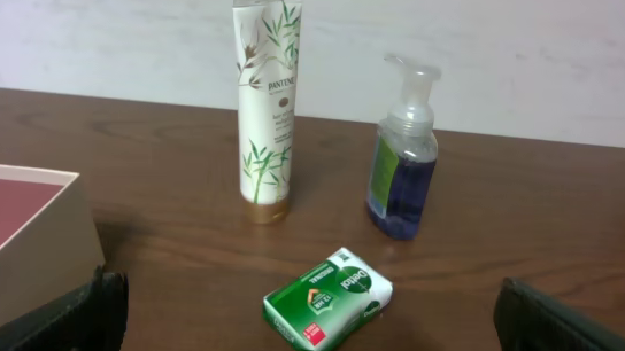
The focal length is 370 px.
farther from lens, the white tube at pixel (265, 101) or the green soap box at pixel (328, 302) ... The white tube
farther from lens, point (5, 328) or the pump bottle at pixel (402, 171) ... The pump bottle at pixel (402, 171)
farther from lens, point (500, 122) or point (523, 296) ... Point (500, 122)
